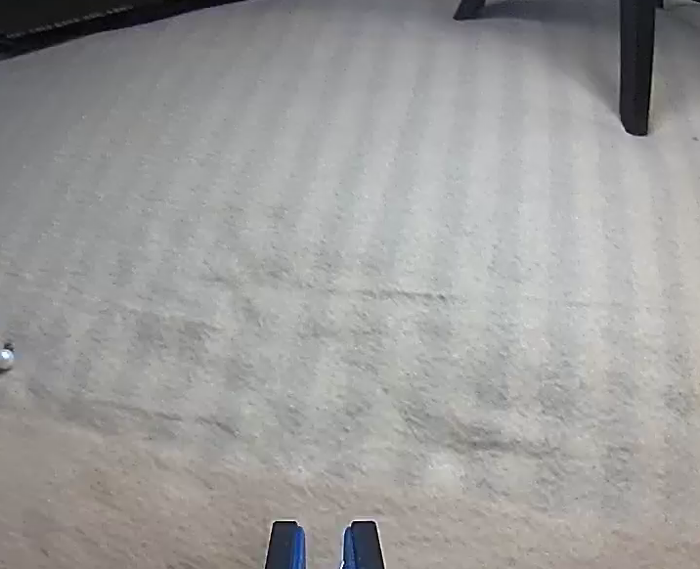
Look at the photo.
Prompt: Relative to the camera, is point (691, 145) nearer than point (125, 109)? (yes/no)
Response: Yes

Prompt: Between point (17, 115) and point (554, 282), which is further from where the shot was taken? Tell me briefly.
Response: Point (17, 115), I'd say.

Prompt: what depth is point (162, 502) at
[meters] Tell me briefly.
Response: 0.178 m.

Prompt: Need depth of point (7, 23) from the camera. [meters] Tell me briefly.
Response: Looks like 0.350 m.

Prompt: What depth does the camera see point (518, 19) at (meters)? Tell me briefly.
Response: Approximately 0.303 m.

